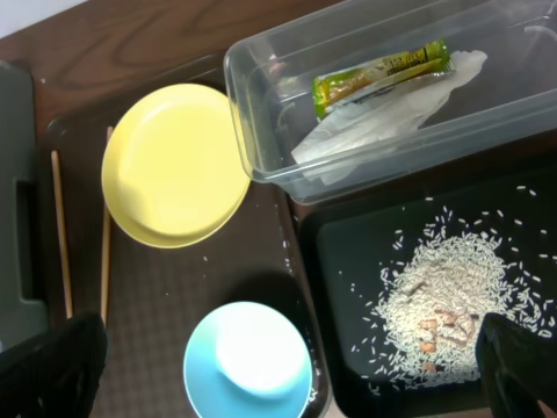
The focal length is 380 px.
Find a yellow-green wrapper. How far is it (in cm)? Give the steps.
Pixel: (389, 70)
Opposite edges: (314, 100), (446, 50)
Apparent size = √((446 - 314)² + (100 - 50)²) = 141 px
Real size ≈ 13.1 cm
Depth = focal length · real size / apparent size = 380 · 13.1 / 141 = 35.3 cm
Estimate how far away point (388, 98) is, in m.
0.360
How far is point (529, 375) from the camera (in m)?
0.073
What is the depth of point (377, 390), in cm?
34.3
